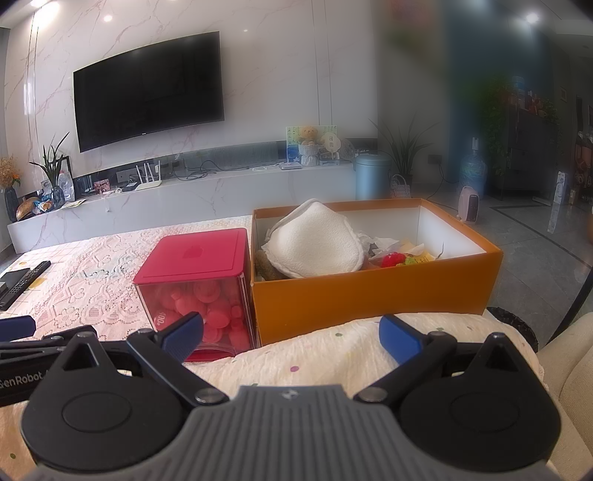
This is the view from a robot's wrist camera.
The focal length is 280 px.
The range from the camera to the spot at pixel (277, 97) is 1.80 m.
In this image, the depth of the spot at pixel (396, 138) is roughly 2.06 m.
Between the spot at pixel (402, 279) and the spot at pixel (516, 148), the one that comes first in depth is the spot at pixel (402, 279).
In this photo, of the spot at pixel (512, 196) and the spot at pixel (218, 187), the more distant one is the spot at pixel (512, 196).
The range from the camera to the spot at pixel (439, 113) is 2.00 m.
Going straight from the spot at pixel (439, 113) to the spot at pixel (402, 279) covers 2.45 m.
